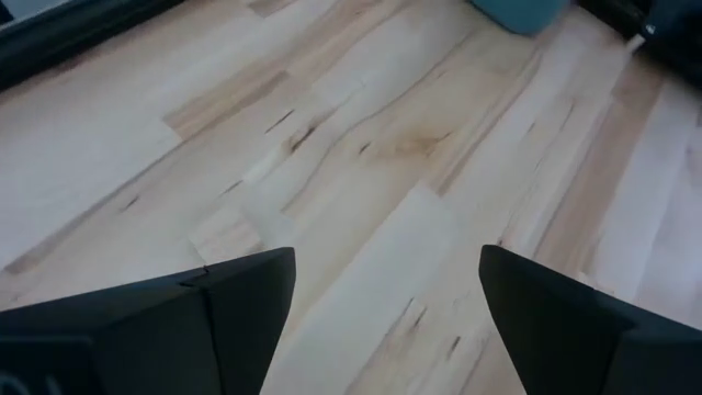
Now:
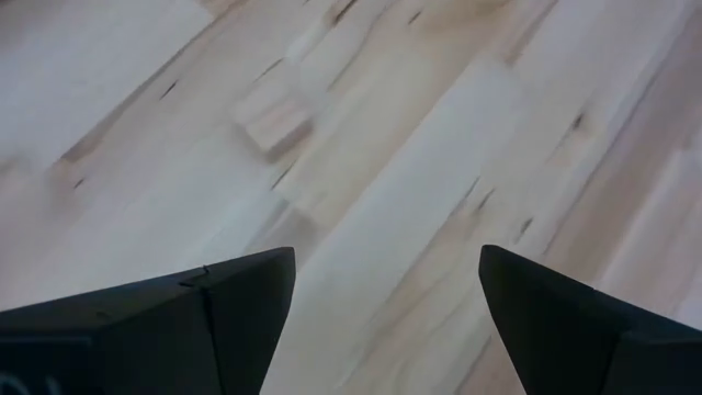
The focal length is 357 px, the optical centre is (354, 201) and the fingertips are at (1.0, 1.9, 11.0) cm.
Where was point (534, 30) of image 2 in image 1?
[462, 165]
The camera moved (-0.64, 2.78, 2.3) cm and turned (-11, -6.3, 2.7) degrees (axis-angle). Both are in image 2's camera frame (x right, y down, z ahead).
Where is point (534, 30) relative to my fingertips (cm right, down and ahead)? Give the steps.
Match in image 1: (462, 165)
Lens distortion: small
Without the rotation = (462, 165) rotated by (11, 6.3, -2.7) degrees = (508, 84)
Shift in y = 84 - 30 = 54 px
Pixels from centre = 84 - 201 = -117 px
Depth = (focal length · move down - pixels from centre · move ahead) / shift = (357 · 2.78 - (-117) · 2.3) / 54 = (992.46 - (-269.1)) / 54 = 1261.56 / 54 = 23.4 cm
Right of the camera ≈ 12.0 cm
Down from the camera ≈ -11.3 cm
From the fingertips = (right, down, depth) - fingertips = (12.0, -11.3, 23.4) - (1.0, 1.9, 11.0) = (11.0, -13.2, 12.4) cm
If I closed now, would that point be between the fingertips? no
